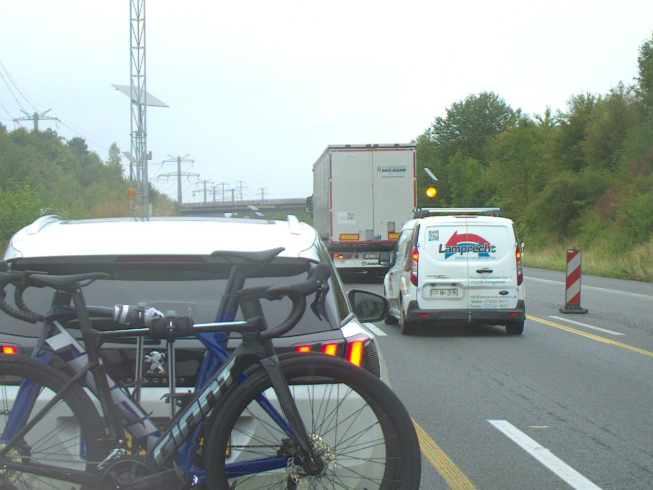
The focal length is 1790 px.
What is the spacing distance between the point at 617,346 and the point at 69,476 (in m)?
19.2

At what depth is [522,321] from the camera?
25729 millimetres

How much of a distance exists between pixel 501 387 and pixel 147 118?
48046 millimetres

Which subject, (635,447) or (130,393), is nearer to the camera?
(130,393)

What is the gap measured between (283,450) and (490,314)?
19.4 metres

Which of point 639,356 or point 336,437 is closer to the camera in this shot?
point 336,437

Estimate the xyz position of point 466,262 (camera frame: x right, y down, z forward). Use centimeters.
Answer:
(200, 25, 2558)

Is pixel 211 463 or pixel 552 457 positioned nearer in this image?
pixel 211 463

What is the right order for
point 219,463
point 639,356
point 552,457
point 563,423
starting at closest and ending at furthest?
point 219,463 → point 552,457 → point 563,423 → point 639,356

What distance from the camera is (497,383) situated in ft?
60.0

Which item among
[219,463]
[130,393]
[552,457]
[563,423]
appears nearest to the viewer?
[219,463]

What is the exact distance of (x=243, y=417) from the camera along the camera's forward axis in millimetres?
5500

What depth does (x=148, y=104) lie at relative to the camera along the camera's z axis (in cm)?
6478

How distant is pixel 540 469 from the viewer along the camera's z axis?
37.8ft

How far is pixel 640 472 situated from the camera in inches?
452

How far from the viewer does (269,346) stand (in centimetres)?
557

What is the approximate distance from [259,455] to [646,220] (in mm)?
75428

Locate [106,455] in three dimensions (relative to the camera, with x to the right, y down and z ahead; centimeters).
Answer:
(-71, 68, 577)

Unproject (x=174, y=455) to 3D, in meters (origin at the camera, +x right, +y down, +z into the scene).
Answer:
(-0.46, 0.64, 5.45)

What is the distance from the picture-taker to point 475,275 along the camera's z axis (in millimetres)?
25567

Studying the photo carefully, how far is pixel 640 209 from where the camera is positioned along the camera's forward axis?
8004 centimetres

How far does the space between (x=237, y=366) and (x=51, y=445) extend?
0.87 metres

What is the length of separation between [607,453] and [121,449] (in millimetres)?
7177
